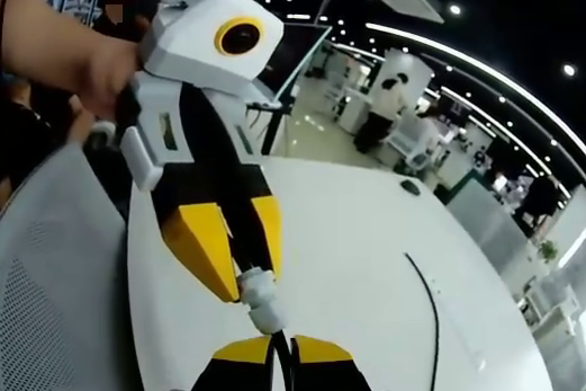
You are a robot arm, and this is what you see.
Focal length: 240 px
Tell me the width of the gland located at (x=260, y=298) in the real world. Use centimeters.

1.5 centimeters

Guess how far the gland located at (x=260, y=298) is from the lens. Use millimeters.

105 millimeters

